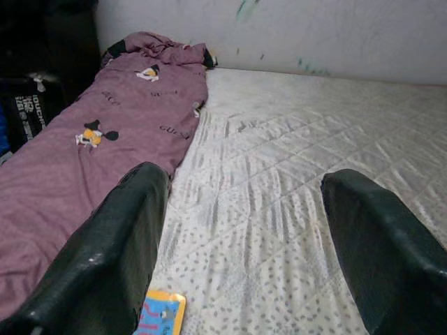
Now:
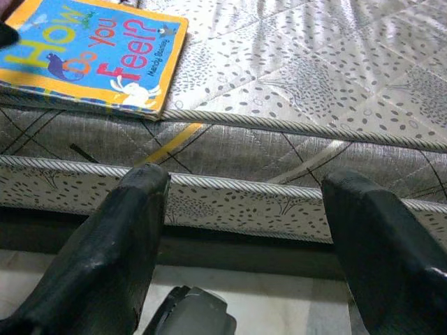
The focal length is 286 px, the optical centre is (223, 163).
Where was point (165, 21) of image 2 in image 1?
[167, 301]
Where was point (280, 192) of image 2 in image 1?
out of view
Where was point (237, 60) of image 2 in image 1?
out of view
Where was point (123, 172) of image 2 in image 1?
out of view
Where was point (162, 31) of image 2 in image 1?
[164, 315]
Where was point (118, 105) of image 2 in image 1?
out of view
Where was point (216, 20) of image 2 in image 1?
[210, 279]
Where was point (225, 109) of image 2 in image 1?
out of view
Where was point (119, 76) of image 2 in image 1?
out of view
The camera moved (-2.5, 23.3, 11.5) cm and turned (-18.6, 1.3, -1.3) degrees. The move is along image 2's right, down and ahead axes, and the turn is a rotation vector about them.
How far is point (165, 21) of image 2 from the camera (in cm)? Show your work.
Same point in image 1: (167, 301)
Lens distortion: small
Without the rotation = (167, 301) rotated by (18.6, -1.3, 1.3) degrees = (164, 198)
Parallax in y = 198 − 21 = 177 px
Pixels from centre = 198 − 163 = 35 px
Depth = (focal length × move down − pixels from centre × move ahead) / parallax = (286 × 23.3 − 35 × 11.5) / 177 = (6663.8 − 402.5) / 177 = 6261.3 / 177 = 35.4 cm
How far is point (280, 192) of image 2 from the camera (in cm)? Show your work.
Same point in image 1: out of view, so can't triangulate
Depth by eye ≈ 32.1 cm
